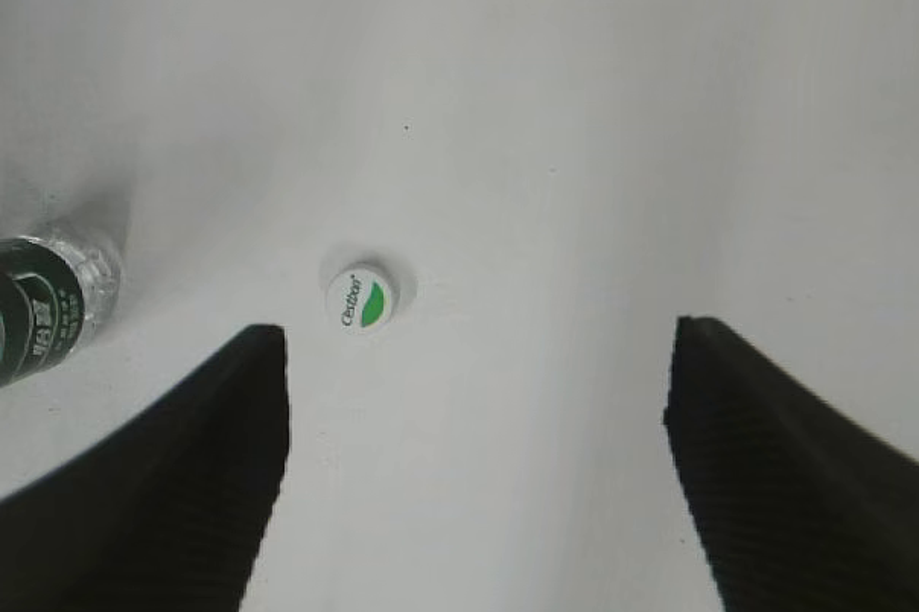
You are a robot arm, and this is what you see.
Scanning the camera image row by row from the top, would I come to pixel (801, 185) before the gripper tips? Yes.
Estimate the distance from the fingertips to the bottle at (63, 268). It measures 27.2 cm.
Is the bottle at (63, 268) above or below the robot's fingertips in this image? In the image, the bottle at (63, 268) is above the robot's fingertips.
